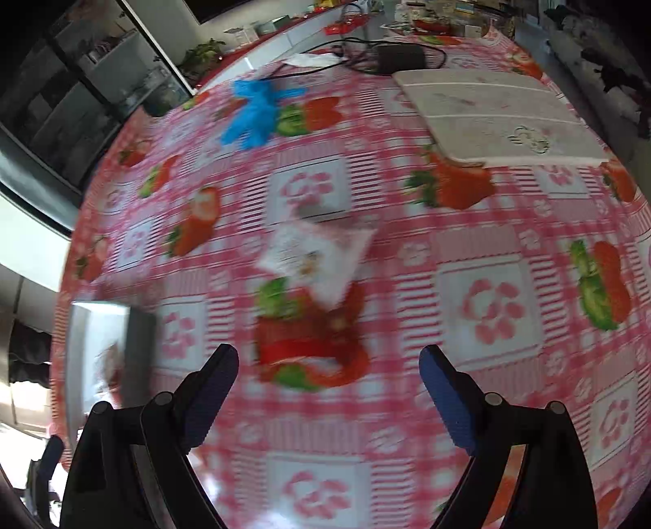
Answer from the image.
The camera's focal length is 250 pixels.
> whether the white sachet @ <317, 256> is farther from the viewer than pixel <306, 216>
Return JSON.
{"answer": false}
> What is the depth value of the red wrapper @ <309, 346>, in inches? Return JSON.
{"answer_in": 6.4}
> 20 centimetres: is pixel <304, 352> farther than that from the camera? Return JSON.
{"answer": false}
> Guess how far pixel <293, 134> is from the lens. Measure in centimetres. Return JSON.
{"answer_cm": 24.3}
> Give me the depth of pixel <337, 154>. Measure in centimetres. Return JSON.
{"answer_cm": 21.5}
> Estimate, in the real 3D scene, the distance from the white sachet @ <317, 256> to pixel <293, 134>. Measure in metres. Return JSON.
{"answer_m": 0.168}
